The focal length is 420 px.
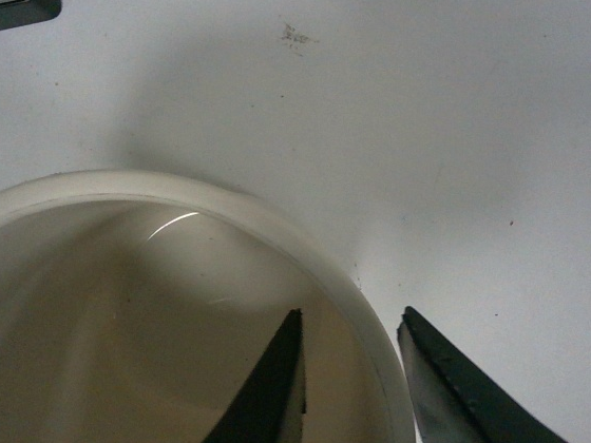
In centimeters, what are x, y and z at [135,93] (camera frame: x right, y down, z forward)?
(-5.6, -4.5, 14.8)

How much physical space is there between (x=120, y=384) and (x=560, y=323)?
158mm

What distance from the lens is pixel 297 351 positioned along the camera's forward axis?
80 mm

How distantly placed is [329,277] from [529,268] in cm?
10.7

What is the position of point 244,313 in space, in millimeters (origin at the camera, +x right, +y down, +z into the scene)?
(-18, 33, 149)

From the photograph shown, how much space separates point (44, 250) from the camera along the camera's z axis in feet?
0.331

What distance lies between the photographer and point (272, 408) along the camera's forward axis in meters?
0.068

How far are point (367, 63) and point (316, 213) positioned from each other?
56 mm

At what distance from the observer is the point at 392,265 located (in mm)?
152

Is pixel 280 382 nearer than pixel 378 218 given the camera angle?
Yes

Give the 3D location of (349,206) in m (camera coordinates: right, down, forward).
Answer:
(0.019, -0.005, 0.150)

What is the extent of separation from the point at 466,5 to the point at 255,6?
7.4 cm

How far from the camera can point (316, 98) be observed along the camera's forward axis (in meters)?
0.148

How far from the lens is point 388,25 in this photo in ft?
0.481

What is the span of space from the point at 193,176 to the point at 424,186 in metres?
0.082

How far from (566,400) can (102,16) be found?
0.220 metres

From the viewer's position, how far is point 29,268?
10.0 cm

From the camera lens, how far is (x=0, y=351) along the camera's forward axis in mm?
104

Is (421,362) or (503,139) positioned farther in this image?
(503,139)

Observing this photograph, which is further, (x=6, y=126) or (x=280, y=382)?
(x=6, y=126)

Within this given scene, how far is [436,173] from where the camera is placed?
0.490ft
